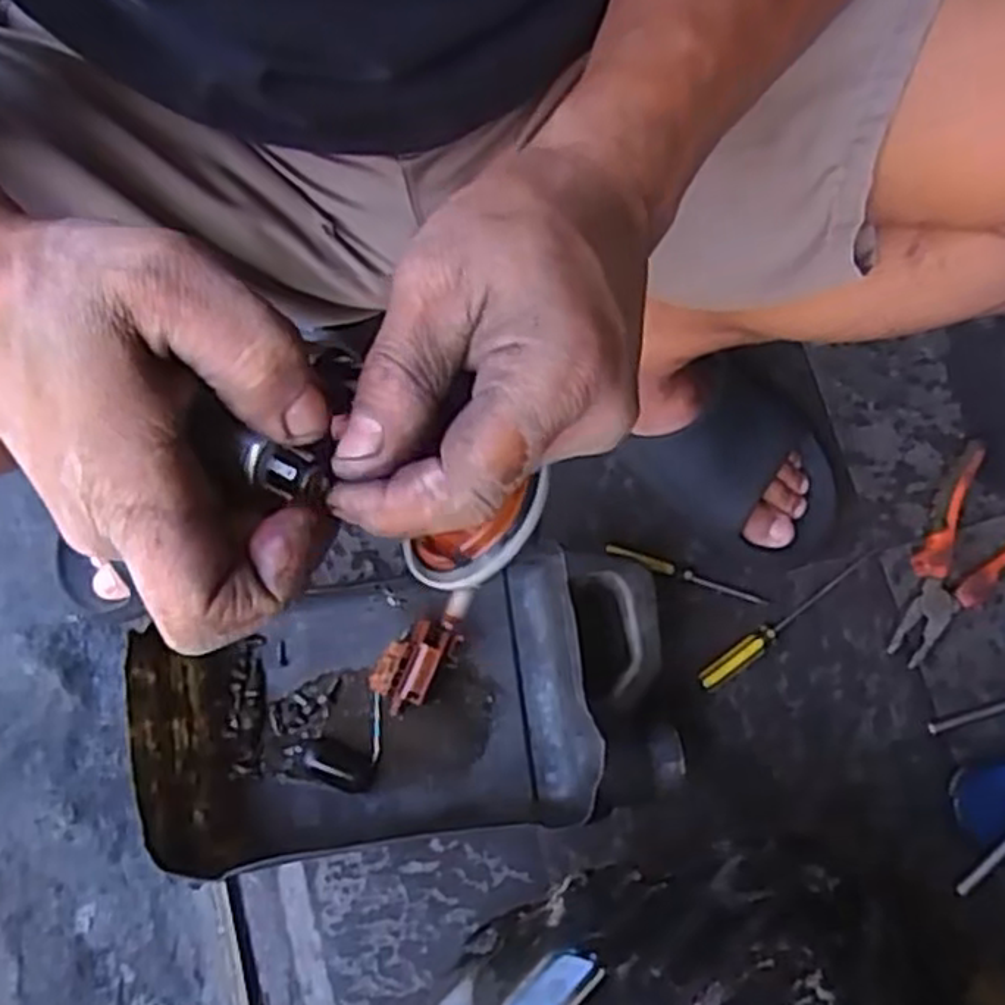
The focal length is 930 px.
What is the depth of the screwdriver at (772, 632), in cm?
67.9
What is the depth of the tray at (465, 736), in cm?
63.4
